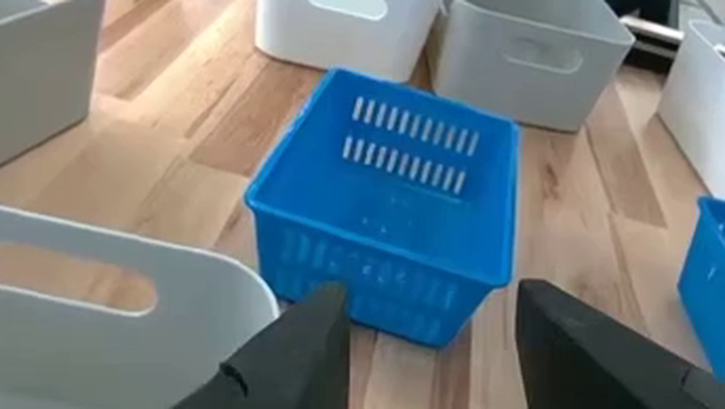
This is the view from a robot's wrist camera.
The point at column 688, row 319 appears at a camera distance of 36.0 centimetres.
From where the picture was taken, the point at column 490, row 357 is about 30.4 centimetres away.
From where the picture was taken, the point at column 597, row 127 is about 52.9 centimetres away.
The vector from the point at column 43, row 17 to the point at column 380, row 22 has a length of 22.3 centimetres.
The camera sees the point at column 43, row 17 at a depth of 31.5 centimetres.
From the viewpoint of this photo, the point at column 116, row 24 is 49.1 centimetres away.
Taking the point at column 331, row 374 as the reference, the point at column 380, row 22 is farther away by 38.4 centimetres.
